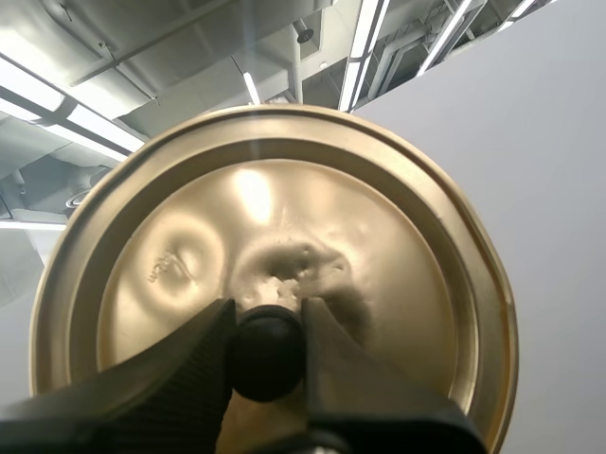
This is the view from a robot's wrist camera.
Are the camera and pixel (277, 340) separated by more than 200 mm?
No
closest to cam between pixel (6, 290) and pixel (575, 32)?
Pixel (575, 32)
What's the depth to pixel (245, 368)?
115 mm
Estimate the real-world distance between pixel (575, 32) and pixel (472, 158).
188 mm
